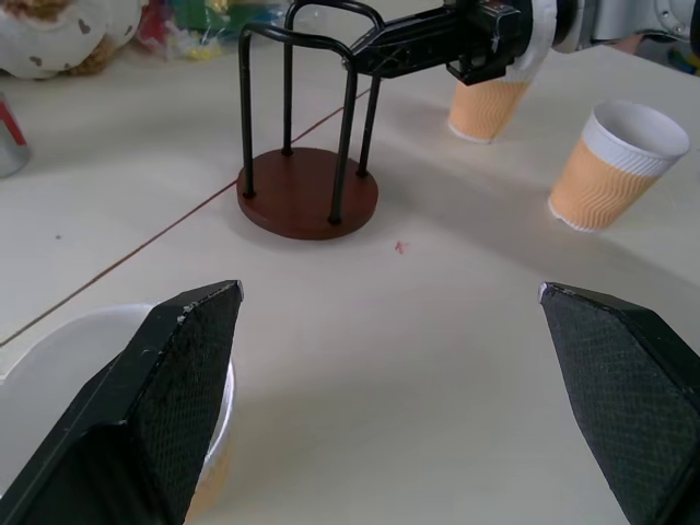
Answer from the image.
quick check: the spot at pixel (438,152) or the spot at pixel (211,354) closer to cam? spot at pixel (211,354)
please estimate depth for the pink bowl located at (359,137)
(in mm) Not found.
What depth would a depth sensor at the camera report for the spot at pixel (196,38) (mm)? 409
